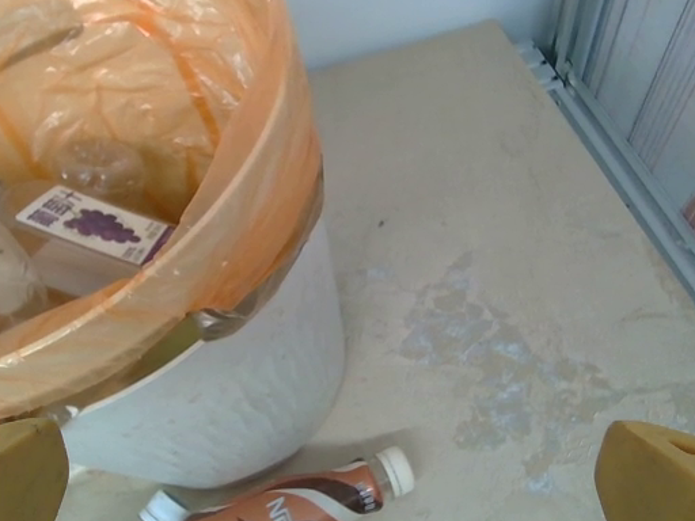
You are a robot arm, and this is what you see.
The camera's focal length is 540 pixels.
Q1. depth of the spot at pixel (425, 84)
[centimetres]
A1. 61.8 cm

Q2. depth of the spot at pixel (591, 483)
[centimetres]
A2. 38.5 cm

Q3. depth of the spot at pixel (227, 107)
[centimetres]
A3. 35.5 cm

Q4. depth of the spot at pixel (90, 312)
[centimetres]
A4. 16.0 cm

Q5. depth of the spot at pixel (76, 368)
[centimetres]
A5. 16.8 cm

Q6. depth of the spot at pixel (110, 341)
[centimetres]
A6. 16.8 cm

